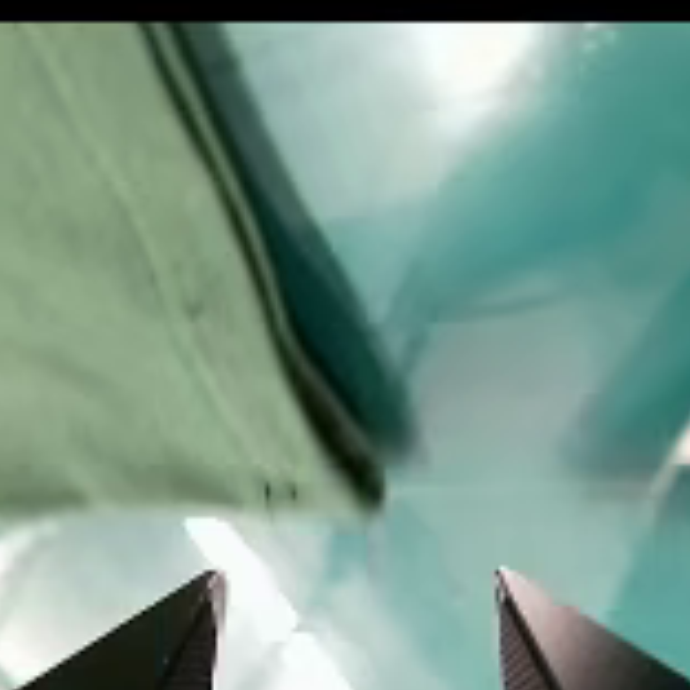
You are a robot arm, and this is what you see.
[request] Which one is less deep in the scene, the spot at pixel (537, 205) or the spot at pixel (81, 643)?
a) the spot at pixel (537, 205)
b) the spot at pixel (81, 643)
[reply] a
[request] Could you check which is nearer to the camera, the spot at pixel (577, 577) or the spot at pixel (555, 665)?
a) the spot at pixel (555, 665)
b) the spot at pixel (577, 577)
[reply] a
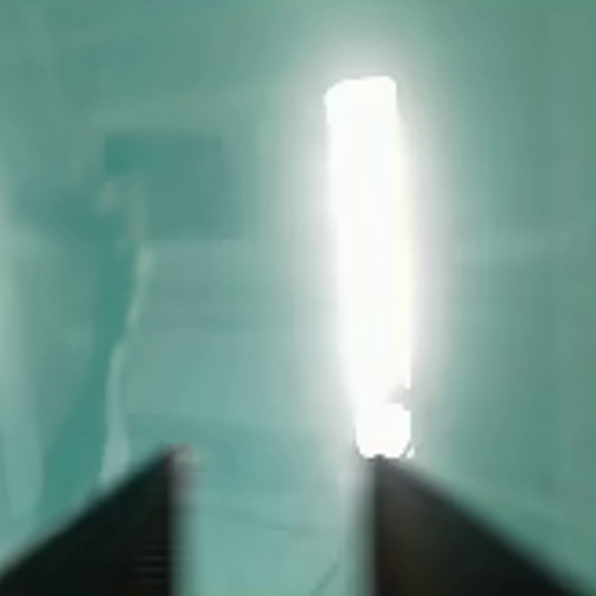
[request] Could you check which is nearer to the camera, the spot at pixel (492, 466) or the spot at pixel (129, 499)?
a) the spot at pixel (492, 466)
b) the spot at pixel (129, 499)
[reply] b
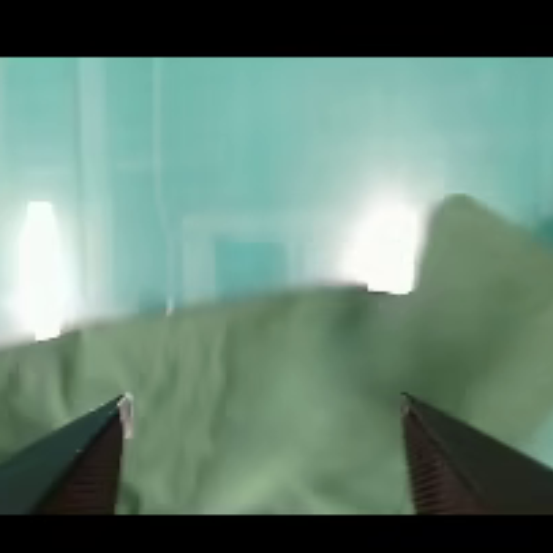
[request] Could you check which is nearer to the camera, the spot at pixel (137, 235) or the spot at pixel (491, 115)?
a) the spot at pixel (137, 235)
b) the spot at pixel (491, 115)
[reply] b
